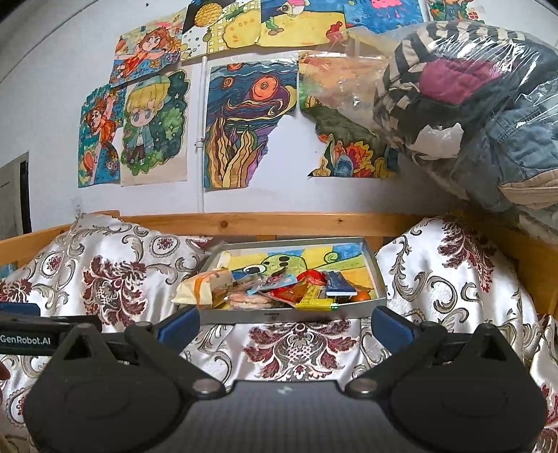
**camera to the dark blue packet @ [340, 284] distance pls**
0.405 m

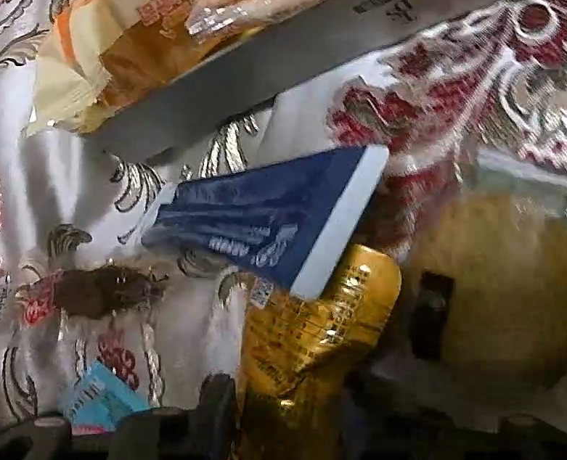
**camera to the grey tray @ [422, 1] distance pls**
0.166 m

